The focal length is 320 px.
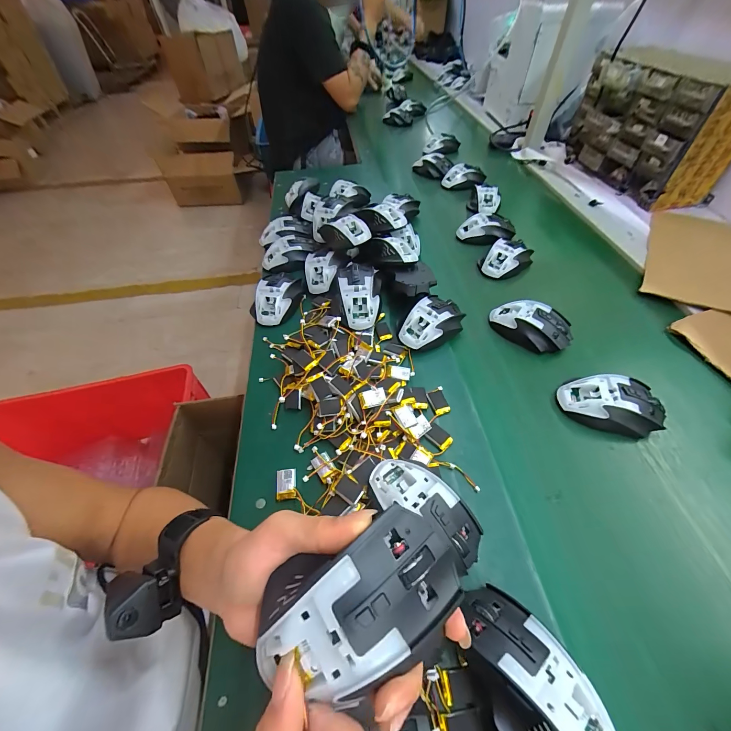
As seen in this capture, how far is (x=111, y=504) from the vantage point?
0.975ft

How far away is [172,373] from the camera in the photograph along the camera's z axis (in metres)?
1.025

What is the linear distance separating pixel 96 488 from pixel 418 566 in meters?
0.297

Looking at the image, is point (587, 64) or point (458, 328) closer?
point (458, 328)

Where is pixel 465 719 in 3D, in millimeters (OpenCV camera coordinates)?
(75, 265, 236)

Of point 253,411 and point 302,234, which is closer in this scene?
point 253,411

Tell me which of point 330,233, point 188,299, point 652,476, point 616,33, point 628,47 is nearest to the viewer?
point 652,476

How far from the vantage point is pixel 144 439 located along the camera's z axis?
1.218 meters

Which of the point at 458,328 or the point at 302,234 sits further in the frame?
the point at 302,234

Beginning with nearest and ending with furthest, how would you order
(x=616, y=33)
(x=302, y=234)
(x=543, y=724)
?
(x=543, y=724) → (x=302, y=234) → (x=616, y=33)

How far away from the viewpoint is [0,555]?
0.199 m

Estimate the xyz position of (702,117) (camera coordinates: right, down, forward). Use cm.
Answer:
(61.9, -45.6, 57.9)

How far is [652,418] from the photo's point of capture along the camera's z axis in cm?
37.8

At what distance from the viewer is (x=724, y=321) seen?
1.562 feet

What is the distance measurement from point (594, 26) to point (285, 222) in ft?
2.941

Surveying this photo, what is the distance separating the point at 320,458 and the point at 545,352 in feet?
1.183

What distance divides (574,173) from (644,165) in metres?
0.183

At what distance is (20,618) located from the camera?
199 mm

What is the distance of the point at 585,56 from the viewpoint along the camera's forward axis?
0.832 m

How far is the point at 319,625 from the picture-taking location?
0.505 feet

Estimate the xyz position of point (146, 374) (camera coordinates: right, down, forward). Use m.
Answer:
(-0.697, 0.029, 1.001)

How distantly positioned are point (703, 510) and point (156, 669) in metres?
0.566

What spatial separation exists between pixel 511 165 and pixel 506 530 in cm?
109.9
